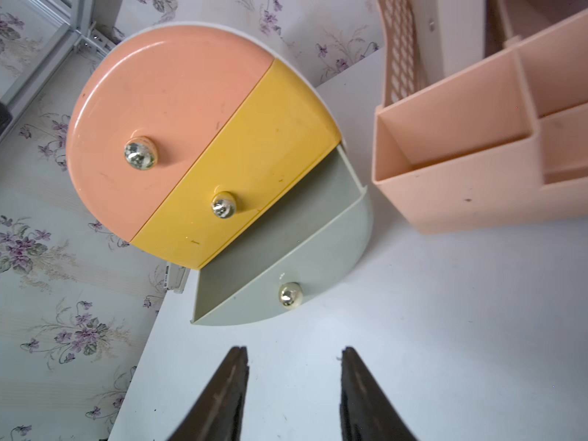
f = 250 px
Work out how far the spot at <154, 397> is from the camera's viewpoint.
42.9 cm

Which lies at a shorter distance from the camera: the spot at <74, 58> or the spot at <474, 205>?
the spot at <474, 205>

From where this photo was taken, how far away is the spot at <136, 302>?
57.9 cm

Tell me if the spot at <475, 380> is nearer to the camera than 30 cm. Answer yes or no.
yes

